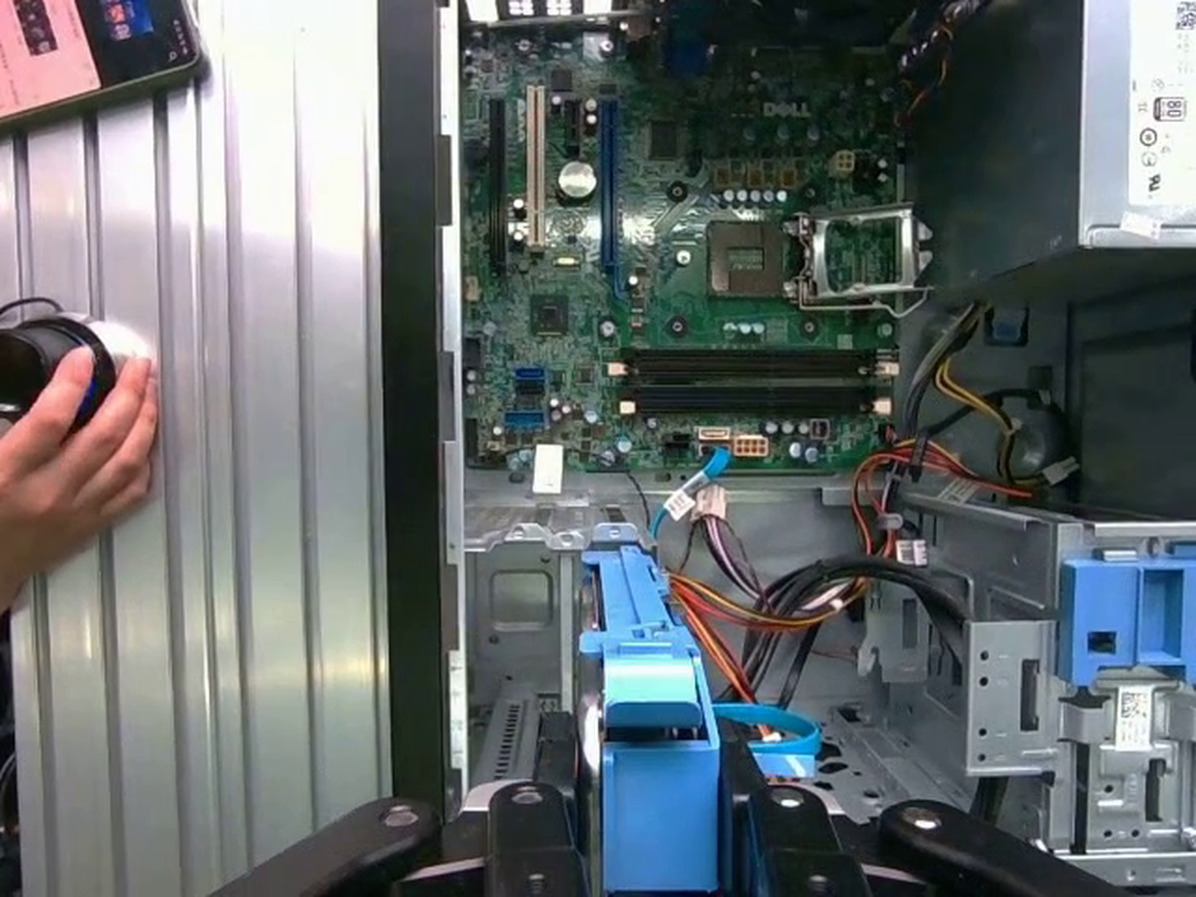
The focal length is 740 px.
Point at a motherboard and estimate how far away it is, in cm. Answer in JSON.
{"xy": [641, 337], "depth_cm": 41.4}
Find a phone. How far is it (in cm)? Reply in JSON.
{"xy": [71, 55], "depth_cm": 40.8}
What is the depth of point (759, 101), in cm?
40.9
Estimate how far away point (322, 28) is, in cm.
41.8
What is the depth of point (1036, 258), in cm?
30.3
